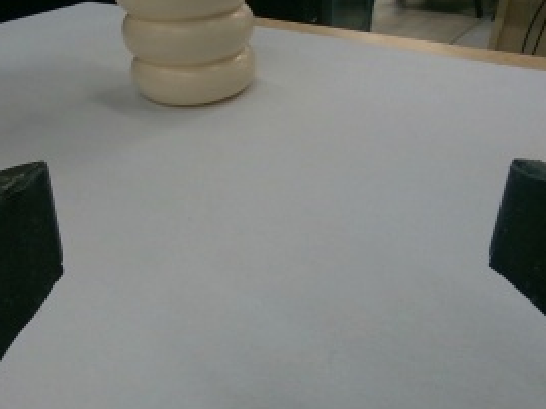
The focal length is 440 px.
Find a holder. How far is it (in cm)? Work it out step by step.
Pixel: (189, 27)
Opposite edges: (124, 24), (253, 24)
Span in the image = 253 - 124 = 129 px
Actual span ≈ 9.5 cm
Depth = focal length × actual span / span in the image = 440 × 9.5 / 129 = 32.4 cm
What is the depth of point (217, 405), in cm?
14.5
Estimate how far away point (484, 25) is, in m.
2.802
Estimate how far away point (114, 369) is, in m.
0.158
